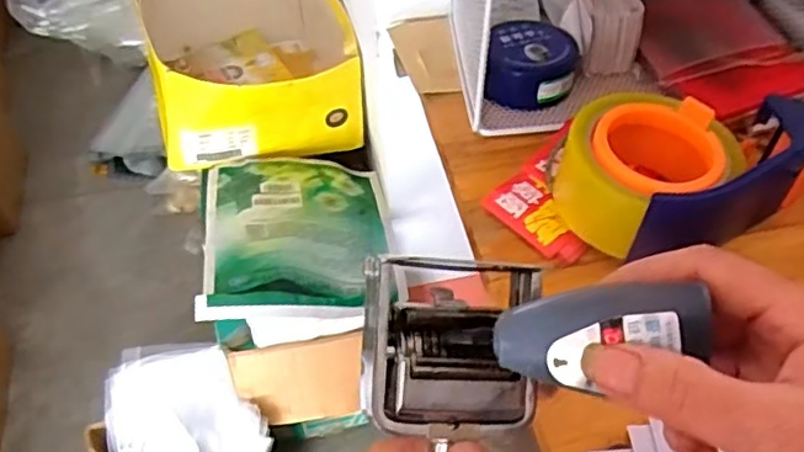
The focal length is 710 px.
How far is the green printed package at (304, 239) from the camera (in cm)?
70.9
